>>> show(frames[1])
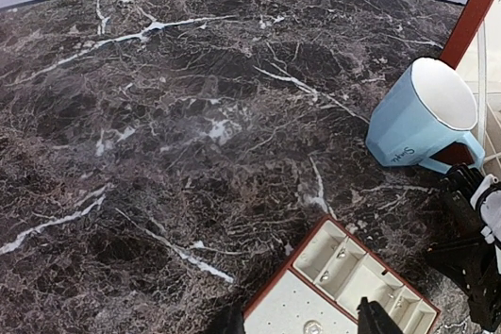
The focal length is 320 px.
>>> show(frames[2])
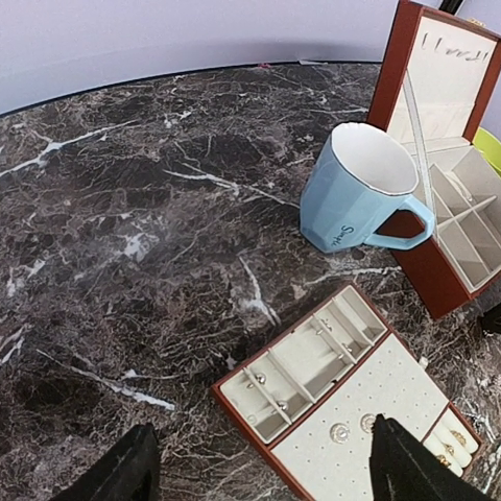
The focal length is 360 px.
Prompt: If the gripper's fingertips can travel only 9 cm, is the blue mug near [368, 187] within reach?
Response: No

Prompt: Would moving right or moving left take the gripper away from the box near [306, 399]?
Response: Left

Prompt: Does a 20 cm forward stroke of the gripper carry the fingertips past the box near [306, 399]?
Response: Yes

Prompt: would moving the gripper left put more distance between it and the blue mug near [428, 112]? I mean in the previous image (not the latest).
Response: Yes

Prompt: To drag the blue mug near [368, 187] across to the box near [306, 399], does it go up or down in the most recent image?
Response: Down

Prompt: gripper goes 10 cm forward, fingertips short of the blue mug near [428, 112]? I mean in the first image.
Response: Yes

